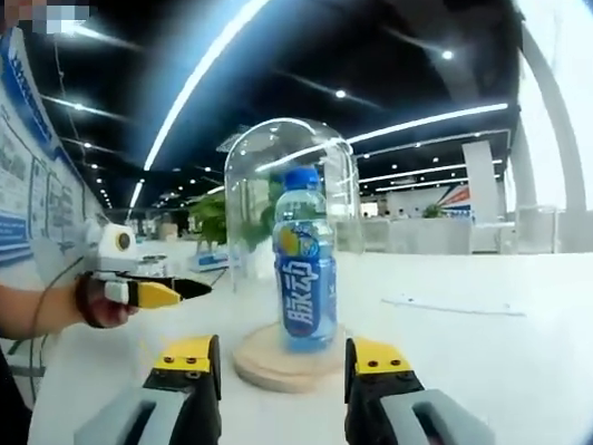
(1) From the camera's point of view, is the spot at pixel (163, 152) more than 200 cm away?
Solution: yes
(2) How far does the spot at pixel (434, 213) lie from the point of view of this shot in cm? Just the number.
Solution: 315
(3) what is distance between the spot at pixel (163, 152) and the spot at pixel (434, 213)
(in cm) Just the number.
Solution: 502
(4) Which one is more distant from the lens: the spot at pixel (298, 28) or the spot at pixel (395, 162)?
Solution: spot at pixel (395, 162)
(5) How far does the spot at pixel (331, 364) lie from the point of view of this shot in cm? Just the number.
Solution: 22
(6) depth of the spot at pixel (339, 398)
(in cm) Just the number.
Solution: 17
(7) How far off is the spot at pixel (465, 146) from whoever took this picture in cm? Just the number.
Solution: 409
